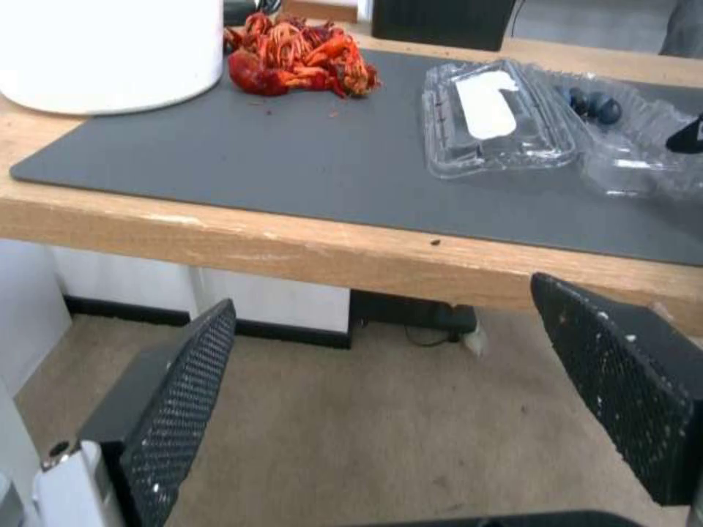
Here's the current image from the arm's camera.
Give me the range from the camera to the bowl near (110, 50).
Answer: The bowl near (110, 50) sits about 10.3 inches away.
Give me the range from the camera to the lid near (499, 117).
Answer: The lid near (499, 117) sits about 11.2 inches away.
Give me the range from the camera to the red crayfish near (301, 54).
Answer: The red crayfish near (301, 54) sits about 15.6 inches away.
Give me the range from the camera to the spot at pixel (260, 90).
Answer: The spot at pixel (260, 90) sits about 13.5 inches away.
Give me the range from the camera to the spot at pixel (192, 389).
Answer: The spot at pixel (192, 389) sits about 3.6 inches away.
